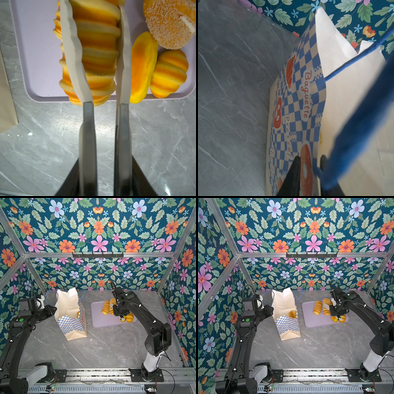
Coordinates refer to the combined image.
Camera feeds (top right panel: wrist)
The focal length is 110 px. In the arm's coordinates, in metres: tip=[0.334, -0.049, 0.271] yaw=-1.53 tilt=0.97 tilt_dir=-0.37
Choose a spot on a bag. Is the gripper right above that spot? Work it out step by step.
Bag: pixel (296, 104)
Where the gripper would land: (310, 162)
Error right in the picture ≈ -0.005 m
Error up in the picture ≈ 0.056 m
Picture right, in the arm's axes = (cos(yaw), sin(yaw)) = (cos(-1.53), sin(-1.53)) = (0.041, -0.999)
Picture up, in the arm's axes = (-sin(yaw), cos(yaw)) = (0.999, 0.041)
Move = error right × picture right + error up × picture up = -0.005 × (0.041, -0.999) + 0.056 × (0.999, 0.041) = (0.056, 0.007) m
New position = tip + move = (0.334, -0.049) + (0.056, 0.007) = (0.390, -0.042) m
Distance to move = √(0.056² + 0.007²) = 0.056 m
Lined up (within 0.02 m)? 0.056 ≥ 0.02, so no
